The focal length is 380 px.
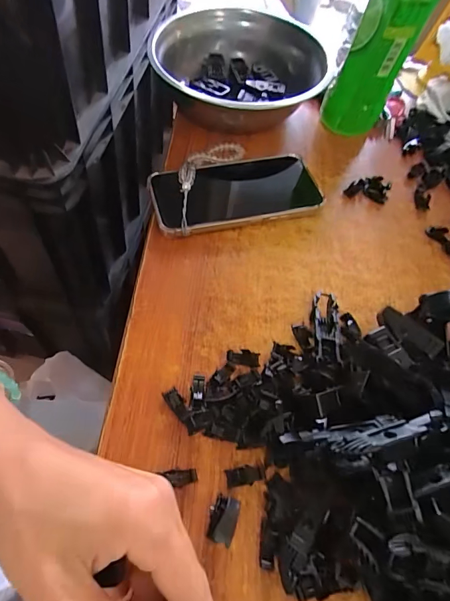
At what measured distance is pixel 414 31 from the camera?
38.1 centimetres

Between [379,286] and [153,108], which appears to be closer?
[379,286]

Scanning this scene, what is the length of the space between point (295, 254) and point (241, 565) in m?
0.252

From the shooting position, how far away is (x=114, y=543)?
5.44 inches

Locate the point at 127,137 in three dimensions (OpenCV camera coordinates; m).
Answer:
(-0.193, -0.312, 0.709)

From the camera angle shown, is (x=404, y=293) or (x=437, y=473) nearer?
(x=437, y=473)

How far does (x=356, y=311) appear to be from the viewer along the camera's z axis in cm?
34.7

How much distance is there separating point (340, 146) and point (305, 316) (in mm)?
241

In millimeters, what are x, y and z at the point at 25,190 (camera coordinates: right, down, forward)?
(-212, -115, 372)

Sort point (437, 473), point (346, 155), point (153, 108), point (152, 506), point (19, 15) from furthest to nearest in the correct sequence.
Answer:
point (153, 108)
point (346, 155)
point (19, 15)
point (437, 473)
point (152, 506)

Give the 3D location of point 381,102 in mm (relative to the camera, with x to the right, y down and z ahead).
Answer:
(164, -215, 443)

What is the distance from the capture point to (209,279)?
33.9cm

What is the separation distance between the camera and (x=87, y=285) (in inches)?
23.49

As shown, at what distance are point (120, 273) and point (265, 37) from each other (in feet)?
1.388

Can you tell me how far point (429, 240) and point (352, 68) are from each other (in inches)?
7.55

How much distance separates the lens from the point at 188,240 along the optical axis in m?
0.360

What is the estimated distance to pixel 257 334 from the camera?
0.319 meters

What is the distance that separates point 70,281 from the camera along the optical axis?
58.9 cm

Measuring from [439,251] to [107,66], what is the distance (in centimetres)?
43.7

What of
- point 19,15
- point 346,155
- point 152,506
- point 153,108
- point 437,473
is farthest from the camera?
point 153,108

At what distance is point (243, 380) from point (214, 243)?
0.140 m

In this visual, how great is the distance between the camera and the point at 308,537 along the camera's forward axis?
0.232 meters

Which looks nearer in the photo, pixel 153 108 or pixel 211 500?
pixel 211 500
